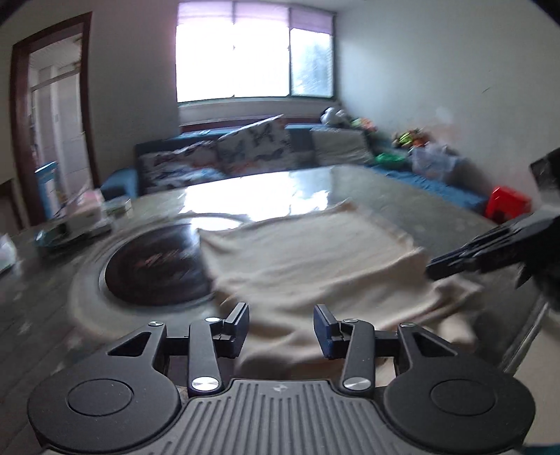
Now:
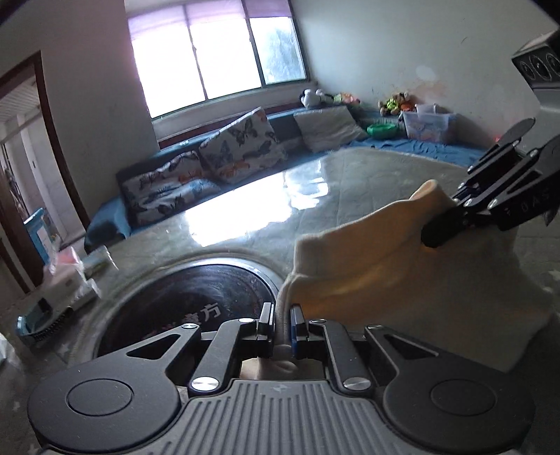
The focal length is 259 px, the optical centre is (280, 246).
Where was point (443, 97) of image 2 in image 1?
[456, 140]
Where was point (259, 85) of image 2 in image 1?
[287, 94]
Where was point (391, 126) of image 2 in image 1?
[399, 158]
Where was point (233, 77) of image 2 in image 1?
[264, 81]
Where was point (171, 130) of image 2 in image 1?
[194, 117]
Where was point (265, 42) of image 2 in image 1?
[301, 54]
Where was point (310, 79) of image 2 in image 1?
[335, 98]
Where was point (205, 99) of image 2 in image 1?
[232, 96]
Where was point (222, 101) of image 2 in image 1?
[248, 101]
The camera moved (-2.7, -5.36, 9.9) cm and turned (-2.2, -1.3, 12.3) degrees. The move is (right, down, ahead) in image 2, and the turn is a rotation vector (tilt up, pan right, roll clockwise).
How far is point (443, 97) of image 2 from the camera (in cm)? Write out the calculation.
In image 1: (456, 140)
Lens distortion: too large to triangulate
Depth by eye ≈ 150.5 cm
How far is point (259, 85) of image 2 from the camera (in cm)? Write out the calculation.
In image 1: (287, 94)
Lens distortion: too large to triangulate
Depth by eye ≈ 254.7 cm
